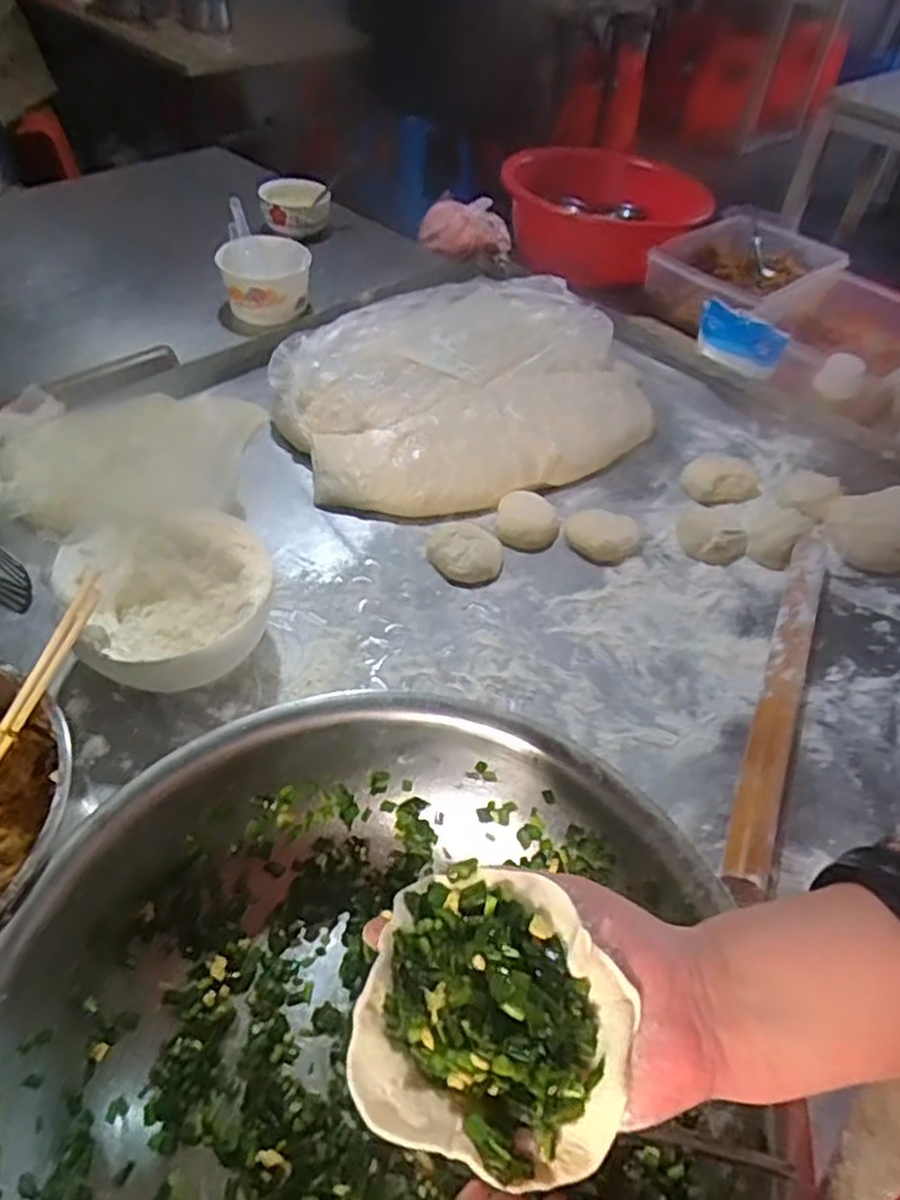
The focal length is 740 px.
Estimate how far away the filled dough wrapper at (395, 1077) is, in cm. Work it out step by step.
Opposite edges: (505, 867), (507, 1189)
Actual span: about 12.8 cm
Apparent span = sqrt((507 - 505)^2 + (1189 - 867)^2) = 322 px
Distance from the camera = focal length * actual span / apparent span = 740 * 12.8 / 322 = 29.4 cm
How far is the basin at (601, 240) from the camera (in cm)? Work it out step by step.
Opposite edges: (504, 190), (715, 200)
Actual span: about 35.0 cm
Apparent span = sqrt((715 - 504)^2 + (200 - 190)^2) = 211 px
Distance from the camera = focal length * actual span / apparent span = 740 * 35.0 / 211 = 122.7 cm
